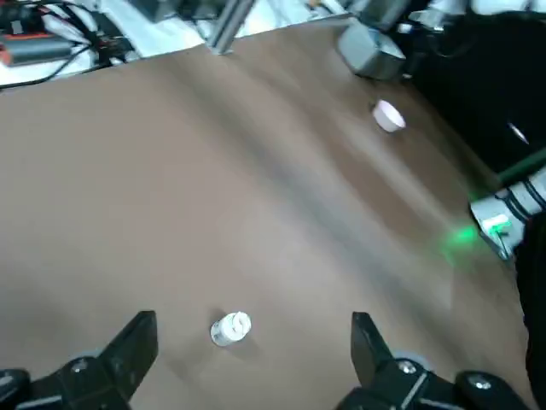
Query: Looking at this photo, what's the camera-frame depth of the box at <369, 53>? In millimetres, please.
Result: 1178 mm
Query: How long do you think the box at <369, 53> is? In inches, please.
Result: 10.9 in
